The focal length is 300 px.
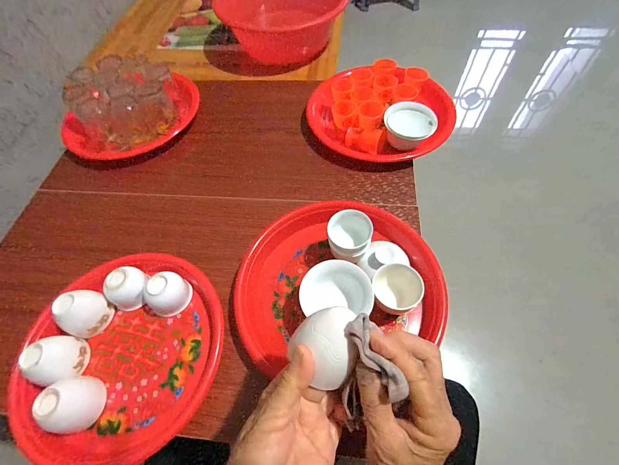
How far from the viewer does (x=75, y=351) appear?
1.196ft

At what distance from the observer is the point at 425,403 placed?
0.21m

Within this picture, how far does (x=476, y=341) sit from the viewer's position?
0.92 m

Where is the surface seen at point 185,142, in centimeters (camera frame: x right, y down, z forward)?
(-23.6, -17.1, 57.4)

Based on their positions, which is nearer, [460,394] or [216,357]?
[216,357]

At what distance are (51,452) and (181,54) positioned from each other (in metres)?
0.85

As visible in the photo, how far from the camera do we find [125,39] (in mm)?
876

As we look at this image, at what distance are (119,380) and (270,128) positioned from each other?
0.48 meters

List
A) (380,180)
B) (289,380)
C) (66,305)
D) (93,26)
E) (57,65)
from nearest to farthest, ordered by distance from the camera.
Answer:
1. (289,380)
2. (66,305)
3. (380,180)
4. (57,65)
5. (93,26)

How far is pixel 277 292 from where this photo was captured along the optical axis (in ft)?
1.34

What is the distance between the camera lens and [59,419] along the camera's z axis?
0.31 metres

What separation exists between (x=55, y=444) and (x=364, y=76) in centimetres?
67.4

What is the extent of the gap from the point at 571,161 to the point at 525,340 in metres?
0.90

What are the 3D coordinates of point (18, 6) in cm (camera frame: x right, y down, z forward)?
(-62.9, -48.8, 65.3)

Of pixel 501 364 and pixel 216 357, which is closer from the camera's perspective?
pixel 216 357

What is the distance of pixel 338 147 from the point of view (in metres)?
0.52

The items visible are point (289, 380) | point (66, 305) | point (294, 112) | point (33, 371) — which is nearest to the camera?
point (289, 380)

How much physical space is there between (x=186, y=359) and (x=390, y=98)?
0.52m

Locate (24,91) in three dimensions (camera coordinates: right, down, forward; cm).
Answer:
(-64.3, -31.8, 68.1)

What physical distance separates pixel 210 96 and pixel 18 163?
47.8cm

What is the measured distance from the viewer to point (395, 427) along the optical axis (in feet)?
0.70

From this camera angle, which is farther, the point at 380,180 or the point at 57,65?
the point at 57,65

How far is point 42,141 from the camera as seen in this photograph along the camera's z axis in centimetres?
73.0
